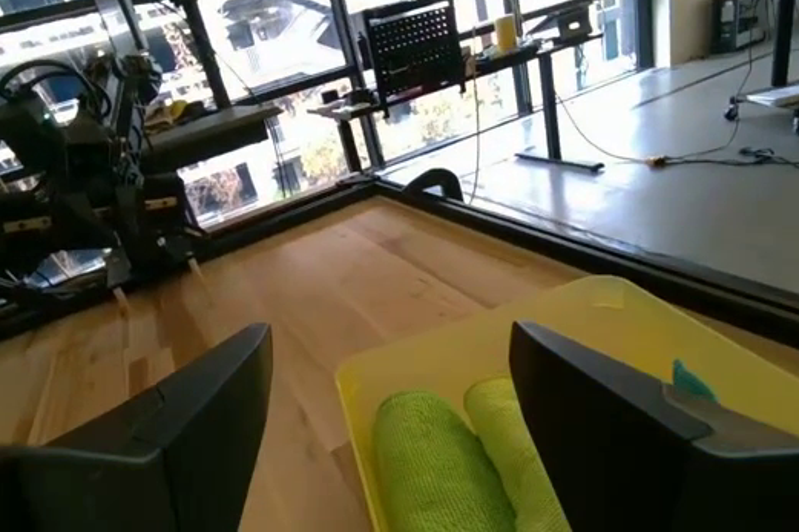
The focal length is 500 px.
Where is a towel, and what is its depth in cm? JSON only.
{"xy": [443, 495], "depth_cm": 23.1}
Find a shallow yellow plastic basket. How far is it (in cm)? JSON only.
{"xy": [597, 310], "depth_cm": 31.5}
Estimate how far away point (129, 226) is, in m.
0.523
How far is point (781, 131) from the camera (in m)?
2.747
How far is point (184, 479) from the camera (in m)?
0.062
